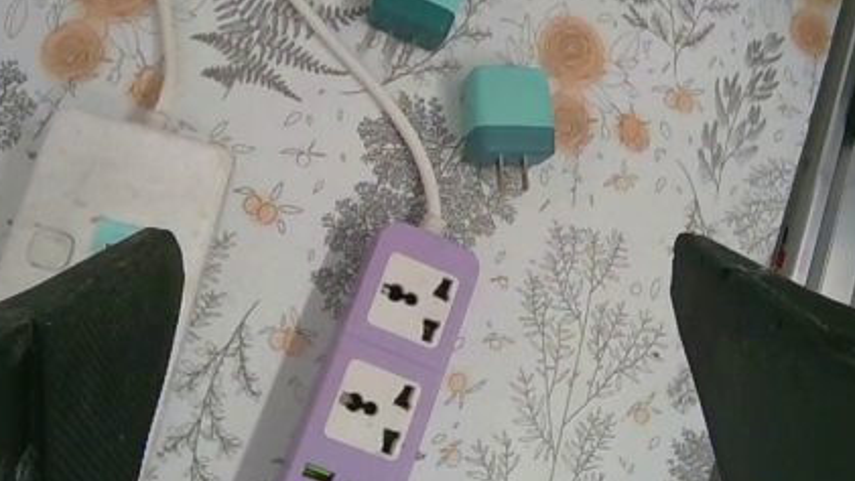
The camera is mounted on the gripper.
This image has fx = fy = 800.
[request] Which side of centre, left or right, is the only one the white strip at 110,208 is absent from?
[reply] Right.
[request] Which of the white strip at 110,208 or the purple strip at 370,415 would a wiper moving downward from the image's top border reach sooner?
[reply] The white strip.
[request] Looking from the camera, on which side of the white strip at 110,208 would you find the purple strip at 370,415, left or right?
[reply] Right.
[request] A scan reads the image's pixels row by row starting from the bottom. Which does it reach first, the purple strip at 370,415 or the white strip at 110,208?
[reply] The purple strip.
